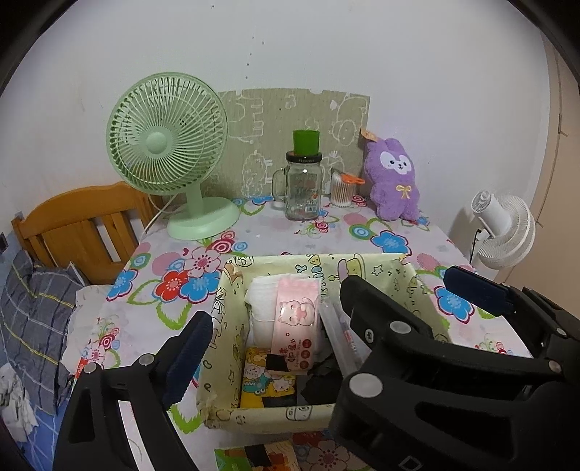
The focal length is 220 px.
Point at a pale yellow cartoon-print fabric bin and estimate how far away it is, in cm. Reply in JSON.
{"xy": [217, 319], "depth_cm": 16.6}
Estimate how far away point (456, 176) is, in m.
0.585
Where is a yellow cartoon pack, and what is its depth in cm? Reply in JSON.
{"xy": [268, 380], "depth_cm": 18.2}
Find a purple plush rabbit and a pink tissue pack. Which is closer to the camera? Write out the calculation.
Purple plush rabbit: pixel (393, 180), depth ≈ 45.7 cm
Pink tissue pack: pixel (297, 319), depth ≈ 20.2 cm
Compare the depths: 20.2 < 45.7
Closer: pink tissue pack
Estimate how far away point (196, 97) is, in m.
0.243
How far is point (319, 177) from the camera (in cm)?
42.3
